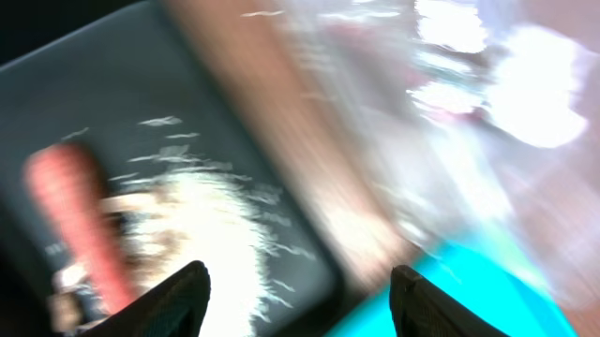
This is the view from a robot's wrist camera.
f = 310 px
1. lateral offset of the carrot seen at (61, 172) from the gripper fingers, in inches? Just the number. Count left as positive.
6.1
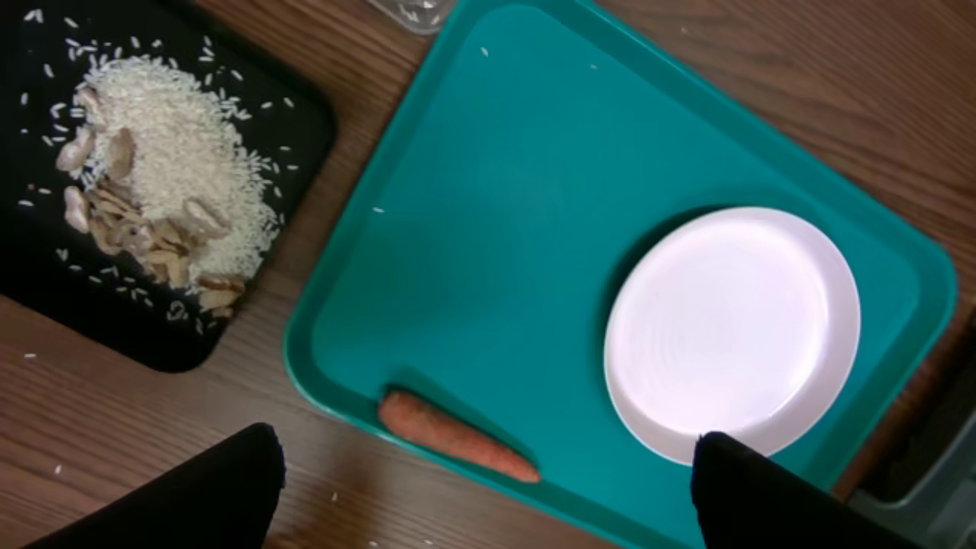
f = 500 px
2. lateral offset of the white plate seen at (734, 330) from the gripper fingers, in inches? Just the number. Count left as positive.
-6.9
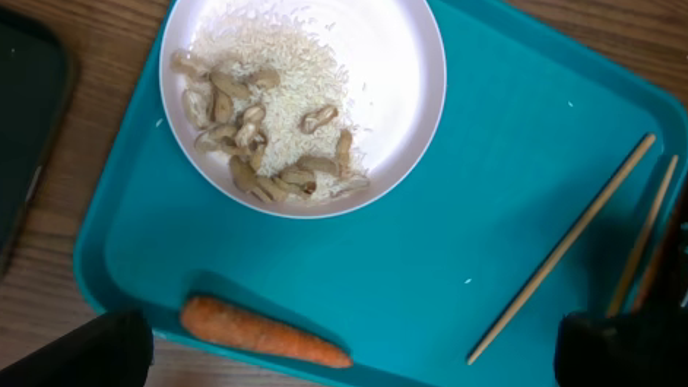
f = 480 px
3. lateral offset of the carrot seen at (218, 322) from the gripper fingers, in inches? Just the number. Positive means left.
3.5
